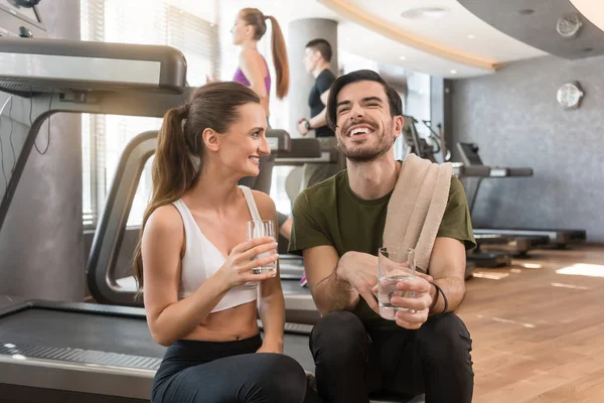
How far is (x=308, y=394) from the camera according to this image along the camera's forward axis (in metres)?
1.41

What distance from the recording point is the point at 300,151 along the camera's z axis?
3896 mm

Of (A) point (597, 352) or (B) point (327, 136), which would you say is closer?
(A) point (597, 352)

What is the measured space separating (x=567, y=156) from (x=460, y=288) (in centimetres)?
794

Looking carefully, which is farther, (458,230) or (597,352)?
(597,352)

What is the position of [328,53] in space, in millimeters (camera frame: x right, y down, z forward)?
(171, -947, 3881)

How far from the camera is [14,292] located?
113 inches

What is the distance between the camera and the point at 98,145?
4.16 m

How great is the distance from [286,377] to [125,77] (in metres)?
1.06

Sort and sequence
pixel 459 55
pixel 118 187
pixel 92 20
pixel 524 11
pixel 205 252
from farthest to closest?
pixel 459 55
pixel 524 11
pixel 92 20
pixel 118 187
pixel 205 252

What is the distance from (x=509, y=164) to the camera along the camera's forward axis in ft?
30.3

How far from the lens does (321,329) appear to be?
146 centimetres

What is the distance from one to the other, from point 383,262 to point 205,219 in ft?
1.50

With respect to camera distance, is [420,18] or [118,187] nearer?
[118,187]

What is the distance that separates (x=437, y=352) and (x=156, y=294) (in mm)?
642

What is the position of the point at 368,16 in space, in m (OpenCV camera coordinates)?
(0.77, -2.11, 6.91)

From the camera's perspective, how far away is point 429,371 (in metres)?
1.38

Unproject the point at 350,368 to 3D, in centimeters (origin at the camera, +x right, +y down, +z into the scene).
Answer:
(11, 38, 139)

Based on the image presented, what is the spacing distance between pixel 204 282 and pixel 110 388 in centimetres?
64

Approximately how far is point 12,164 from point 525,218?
320 inches

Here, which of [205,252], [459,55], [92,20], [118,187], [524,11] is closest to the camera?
[205,252]

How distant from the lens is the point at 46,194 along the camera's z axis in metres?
2.96

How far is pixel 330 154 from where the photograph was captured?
415 cm
